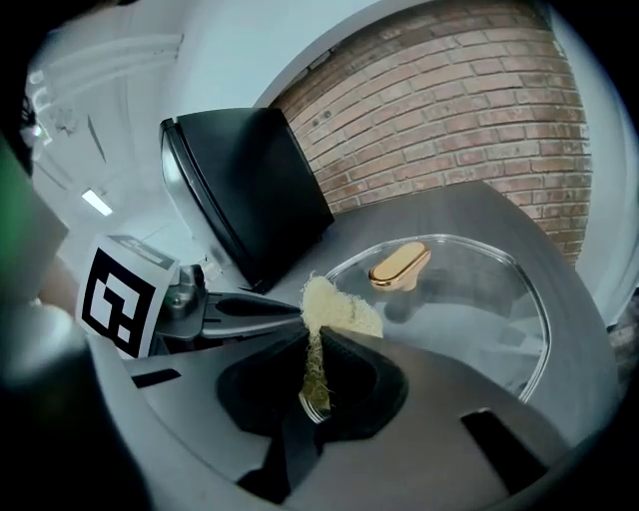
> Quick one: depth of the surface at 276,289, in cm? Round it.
Approx. 35 cm.
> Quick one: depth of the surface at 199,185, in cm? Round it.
Approx. 25 cm.
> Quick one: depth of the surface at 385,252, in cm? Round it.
Approx. 28 cm.
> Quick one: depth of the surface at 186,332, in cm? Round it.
Approx. 8 cm.
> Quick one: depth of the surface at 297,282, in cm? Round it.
Approx. 34 cm.
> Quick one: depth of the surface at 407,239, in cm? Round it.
Approx. 27 cm.
